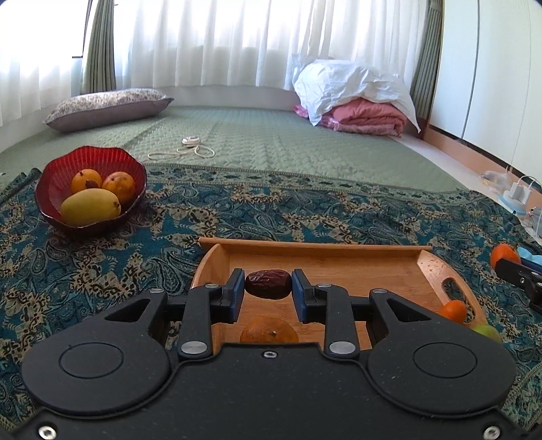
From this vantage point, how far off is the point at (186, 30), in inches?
47.5 in.
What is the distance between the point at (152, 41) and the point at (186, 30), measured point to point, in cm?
23.1 cm.
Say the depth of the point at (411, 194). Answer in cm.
64.3 cm.
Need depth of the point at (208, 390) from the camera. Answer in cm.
4.5 cm.
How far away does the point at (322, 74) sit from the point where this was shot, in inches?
49.3 in.
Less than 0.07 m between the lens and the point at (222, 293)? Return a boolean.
False
